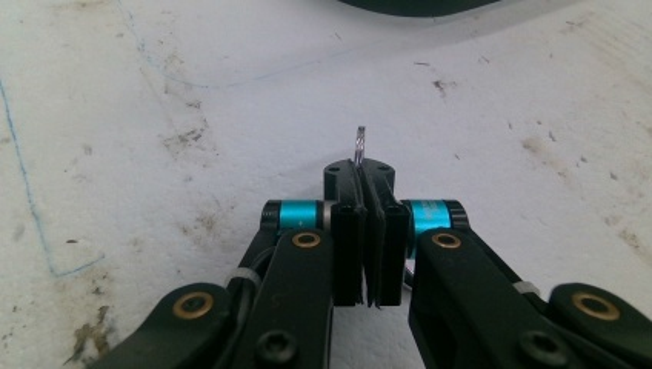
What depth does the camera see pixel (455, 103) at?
Pixel (455, 103) sits about 0.161 metres away.
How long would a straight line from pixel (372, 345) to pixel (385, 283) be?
Best guess: 0.031 metres.
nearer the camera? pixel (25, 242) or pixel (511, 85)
Pixel (25, 242) is nearer the lens.
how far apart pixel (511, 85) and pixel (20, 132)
I get 0.218 metres.
